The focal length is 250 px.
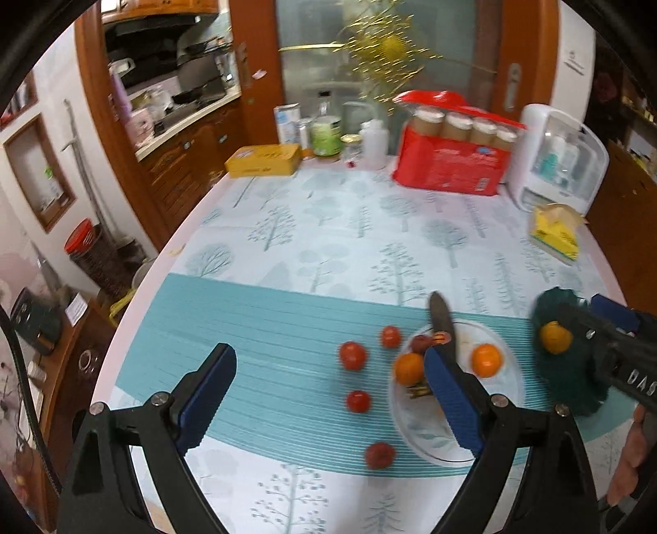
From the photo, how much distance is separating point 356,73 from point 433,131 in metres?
0.307

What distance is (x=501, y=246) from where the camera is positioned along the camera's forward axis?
1.352ft

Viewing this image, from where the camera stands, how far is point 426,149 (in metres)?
0.433

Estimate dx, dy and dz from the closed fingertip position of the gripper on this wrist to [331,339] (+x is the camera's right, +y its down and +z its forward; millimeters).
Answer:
(6, 43, 186)

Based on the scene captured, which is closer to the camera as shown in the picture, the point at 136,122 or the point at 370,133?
the point at 370,133

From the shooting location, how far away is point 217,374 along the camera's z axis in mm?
89

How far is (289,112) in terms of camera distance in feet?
1.890

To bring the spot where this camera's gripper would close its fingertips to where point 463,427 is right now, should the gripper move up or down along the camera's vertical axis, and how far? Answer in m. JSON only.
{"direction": "down", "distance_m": 0.017}

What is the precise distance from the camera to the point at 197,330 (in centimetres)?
32.6

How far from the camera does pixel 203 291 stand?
0.369 meters

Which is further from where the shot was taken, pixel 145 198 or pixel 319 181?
pixel 145 198

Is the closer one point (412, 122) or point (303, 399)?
point (303, 399)

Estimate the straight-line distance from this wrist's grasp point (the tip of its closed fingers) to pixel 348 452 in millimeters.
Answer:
184

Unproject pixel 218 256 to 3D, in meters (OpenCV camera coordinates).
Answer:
(-0.191, -0.039, 0.416)

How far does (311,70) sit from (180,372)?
74.1 cm

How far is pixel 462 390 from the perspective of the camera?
0.247 feet

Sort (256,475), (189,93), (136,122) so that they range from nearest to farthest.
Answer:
(256,475) → (136,122) → (189,93)

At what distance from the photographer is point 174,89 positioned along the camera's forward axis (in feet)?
4.531

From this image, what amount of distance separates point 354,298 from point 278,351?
0.419 feet

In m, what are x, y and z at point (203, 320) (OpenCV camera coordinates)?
(-0.182, 0.062, 0.336)

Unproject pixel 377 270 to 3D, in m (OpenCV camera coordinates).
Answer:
(0.077, -0.012, 0.384)

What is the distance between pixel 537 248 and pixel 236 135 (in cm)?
209.4

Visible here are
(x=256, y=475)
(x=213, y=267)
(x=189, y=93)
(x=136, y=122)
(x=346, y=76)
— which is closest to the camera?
(x=256, y=475)

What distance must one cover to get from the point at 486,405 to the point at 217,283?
0.388m

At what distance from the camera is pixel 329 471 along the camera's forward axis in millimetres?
214

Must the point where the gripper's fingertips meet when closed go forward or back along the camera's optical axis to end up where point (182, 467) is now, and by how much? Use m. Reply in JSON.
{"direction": "back", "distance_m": 0.088}

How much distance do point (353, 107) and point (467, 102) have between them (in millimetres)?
352
